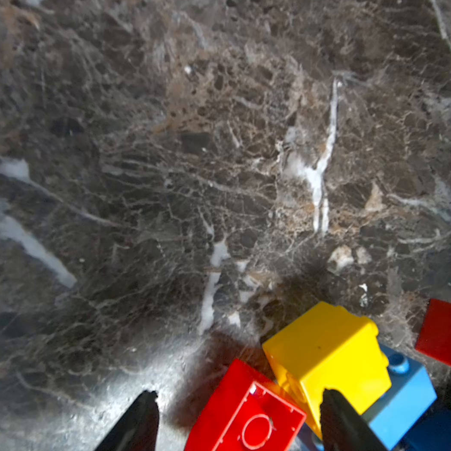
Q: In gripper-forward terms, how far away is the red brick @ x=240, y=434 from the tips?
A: 0.6 centimetres.
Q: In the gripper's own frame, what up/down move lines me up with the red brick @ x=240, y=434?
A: Down 2.7 centimetres.
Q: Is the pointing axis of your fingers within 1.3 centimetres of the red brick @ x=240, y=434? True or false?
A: False.
